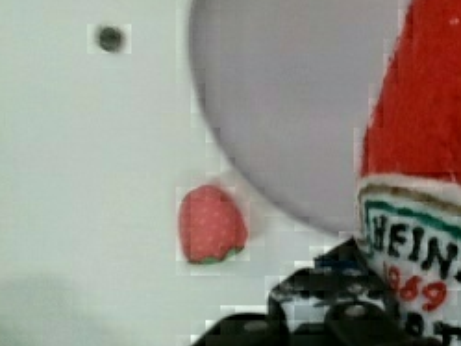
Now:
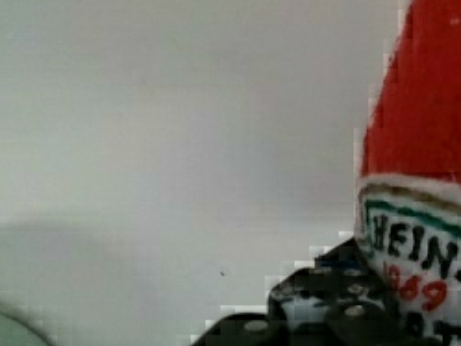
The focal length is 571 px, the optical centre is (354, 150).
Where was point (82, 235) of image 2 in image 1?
out of view
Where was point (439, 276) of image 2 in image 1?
moved
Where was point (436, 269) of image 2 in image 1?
moved
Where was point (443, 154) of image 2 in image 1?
moved
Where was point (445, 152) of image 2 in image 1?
moved
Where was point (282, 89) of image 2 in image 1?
out of view
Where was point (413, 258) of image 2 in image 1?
moved
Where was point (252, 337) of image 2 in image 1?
on the gripper
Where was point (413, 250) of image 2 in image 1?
moved
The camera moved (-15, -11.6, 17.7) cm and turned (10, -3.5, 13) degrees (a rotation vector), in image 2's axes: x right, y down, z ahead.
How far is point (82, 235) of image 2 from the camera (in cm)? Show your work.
Match in image 1: out of view, so can't triangulate
Depth ≈ 23.1 cm
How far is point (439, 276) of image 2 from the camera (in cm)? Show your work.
Match in image 1: it moved, so can't triangulate
Depth ≈ 11.3 cm
